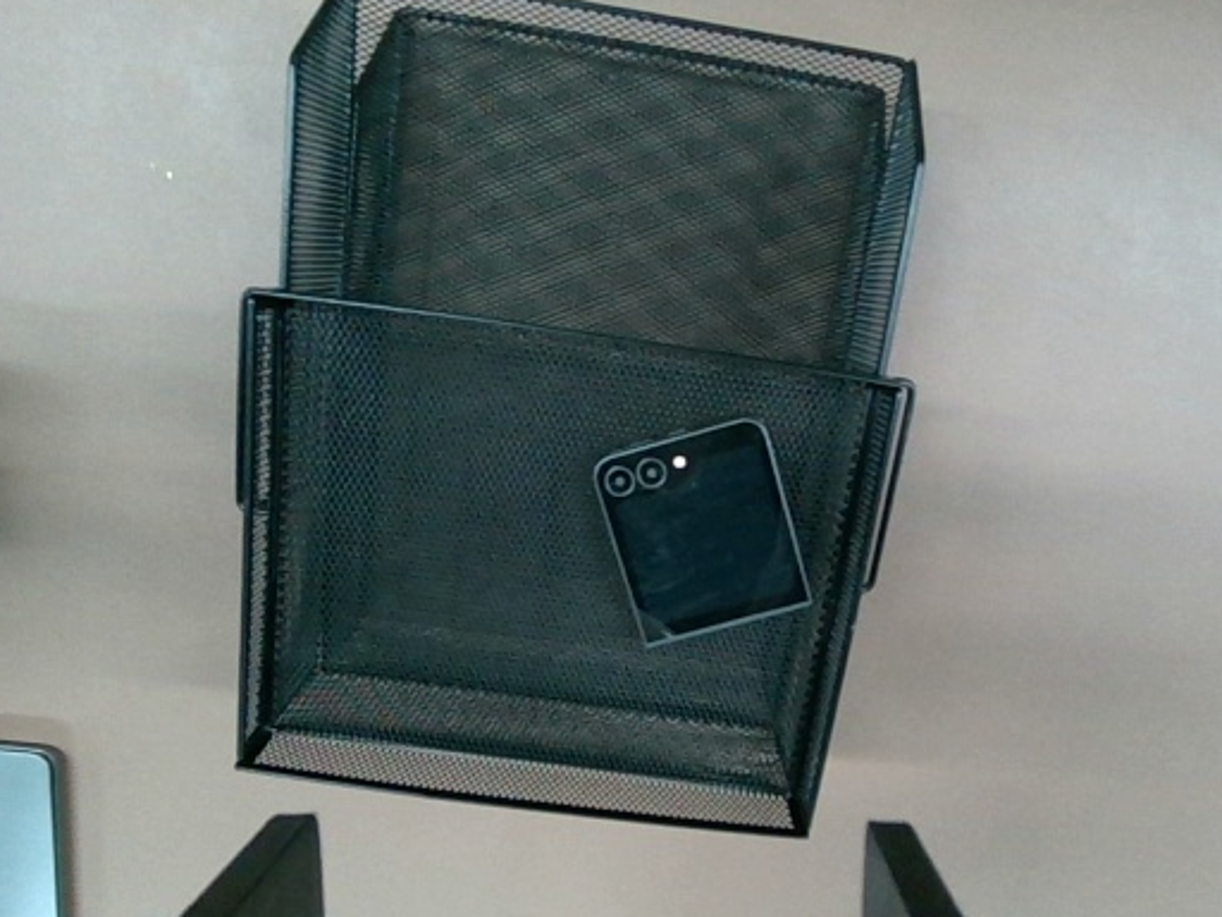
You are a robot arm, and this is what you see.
How wide is the phone @ (695,509), so I know how far to open the claw (mm)?
70
So how far away from us is the phone @ (695,509) in this picture (mm)?
370
